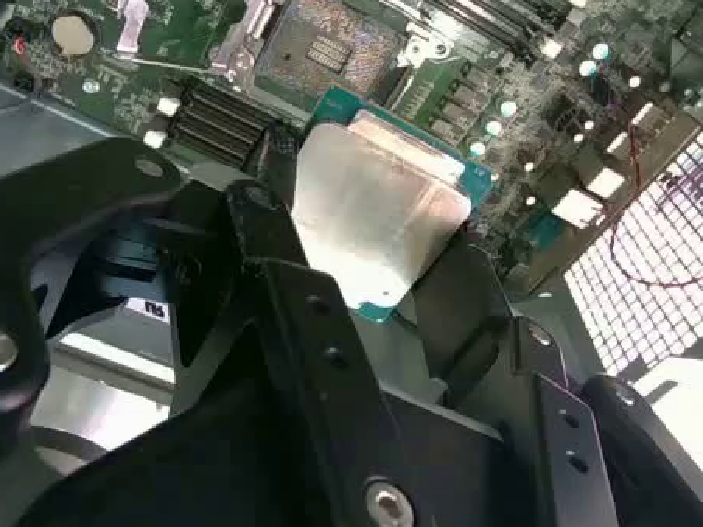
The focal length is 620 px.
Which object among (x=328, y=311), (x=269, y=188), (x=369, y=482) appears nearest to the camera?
(x=369, y=482)

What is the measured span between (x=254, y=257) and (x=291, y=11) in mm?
222

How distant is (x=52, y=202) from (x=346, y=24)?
234 millimetres

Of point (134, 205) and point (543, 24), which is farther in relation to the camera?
point (543, 24)

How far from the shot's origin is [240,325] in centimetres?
9.2

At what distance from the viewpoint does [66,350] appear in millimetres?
214

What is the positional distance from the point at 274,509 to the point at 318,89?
0.267 meters

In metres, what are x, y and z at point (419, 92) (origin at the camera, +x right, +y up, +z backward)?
(0.034, 0.087, -0.312)

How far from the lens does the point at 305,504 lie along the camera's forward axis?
0.064 meters

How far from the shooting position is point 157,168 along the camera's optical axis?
3.98 inches

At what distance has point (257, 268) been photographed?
9.1 cm

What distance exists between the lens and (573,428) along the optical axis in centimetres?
9.3

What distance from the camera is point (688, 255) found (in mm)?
268

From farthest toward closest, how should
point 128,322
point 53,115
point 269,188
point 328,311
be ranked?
1. point 53,115
2. point 128,322
3. point 269,188
4. point 328,311

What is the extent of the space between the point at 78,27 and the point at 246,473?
0.925 ft

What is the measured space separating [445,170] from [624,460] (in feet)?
0.235

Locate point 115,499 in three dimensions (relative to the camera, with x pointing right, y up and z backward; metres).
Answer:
(-0.022, -0.022, -0.058)

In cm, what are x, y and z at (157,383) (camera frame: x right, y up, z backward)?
(-7.1, -4.4, -22.4)

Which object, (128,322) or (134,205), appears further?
(128,322)

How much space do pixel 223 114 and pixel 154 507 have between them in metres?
0.280

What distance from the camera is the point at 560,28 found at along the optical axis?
0.276 meters

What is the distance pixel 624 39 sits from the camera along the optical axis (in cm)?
29.7
